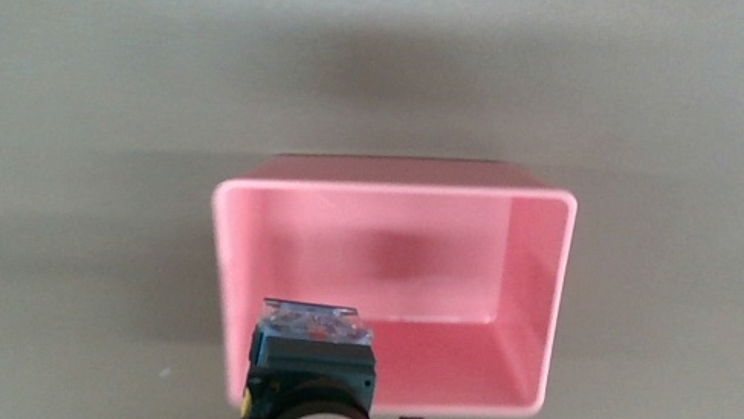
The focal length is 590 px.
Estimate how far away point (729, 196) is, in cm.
31.2
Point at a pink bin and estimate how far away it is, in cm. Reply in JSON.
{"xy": [448, 250], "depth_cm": 31.9}
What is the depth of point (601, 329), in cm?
34.1
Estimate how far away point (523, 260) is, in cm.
29.2
